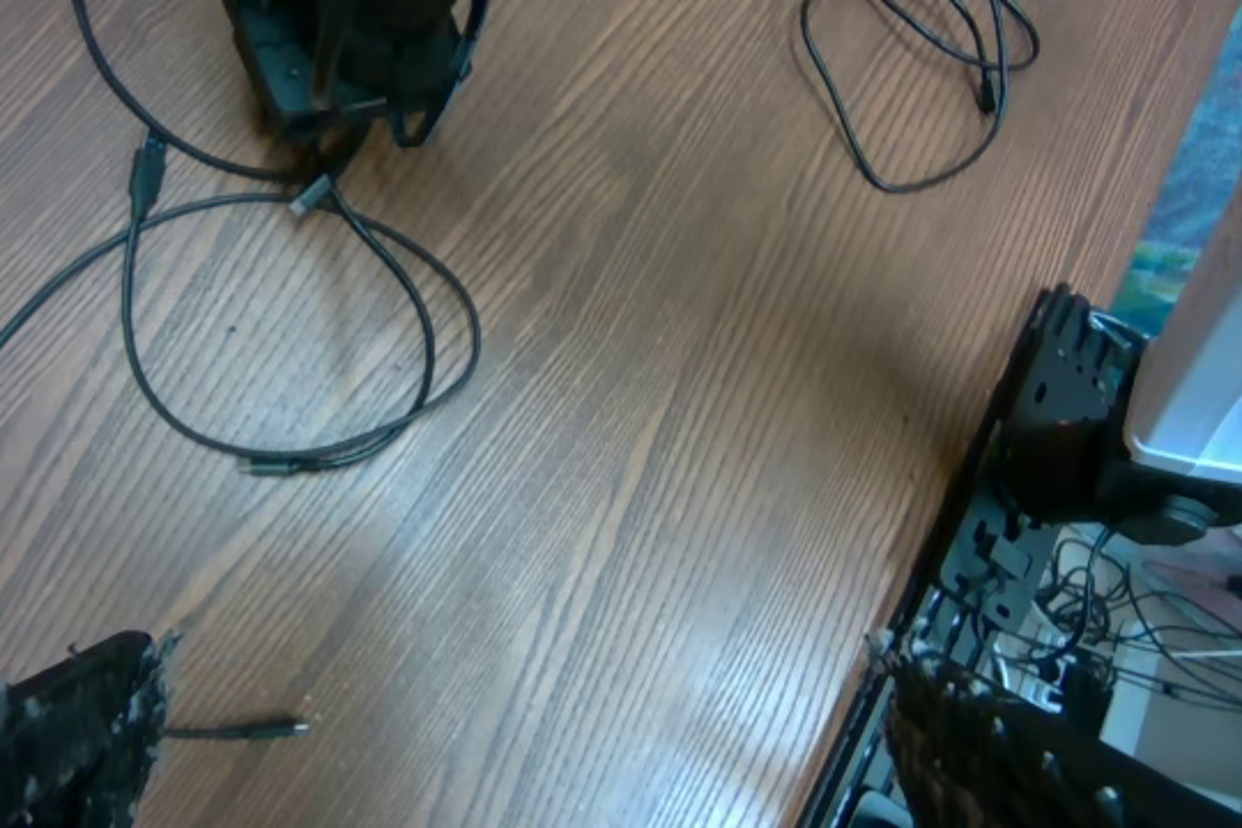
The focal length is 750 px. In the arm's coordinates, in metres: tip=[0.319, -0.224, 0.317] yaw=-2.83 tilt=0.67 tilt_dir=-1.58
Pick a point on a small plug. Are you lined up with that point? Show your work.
Small plug: pixel (148, 173)
Where the gripper would land if it went straight down: (387, 580)
Offset right in the image ≈ -0.137 m
Offset up in the image ≈ 0.216 m
Image right, in the arm's axes = (cos(yaw), sin(yaw)) = (cos(-2.83), sin(-2.83)) = (-0.952, -0.307)
Image up, in the arm's axes = (-sin(yaw), cos(yaw)) = (0.307, -0.952)
Move = offset right · image right + offset up · image up = -0.137 · (-0.952, -0.307) + 0.216 · (0.307, -0.952) = (0.197, -0.164) m
Target = tip + move = (0.319, -0.224) + (0.197, -0.164) = (0.516, -0.388) m
Length of the move = √(0.197² + (-0.164)²) = 0.256 m
Lined up (within 0.02 m)? 0.256 ≥ 0.02, so no
